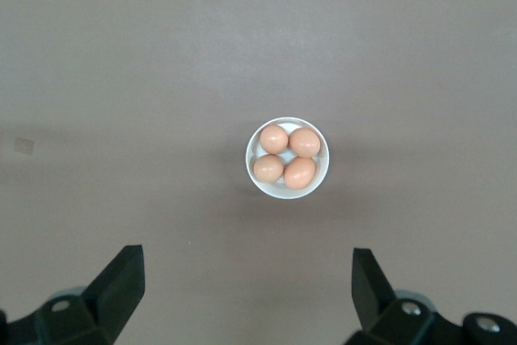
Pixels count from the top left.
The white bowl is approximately 4.7 inches in width.
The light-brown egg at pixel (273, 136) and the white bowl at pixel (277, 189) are 3.2 inches apart.
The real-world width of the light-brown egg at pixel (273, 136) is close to 1.6 inches.
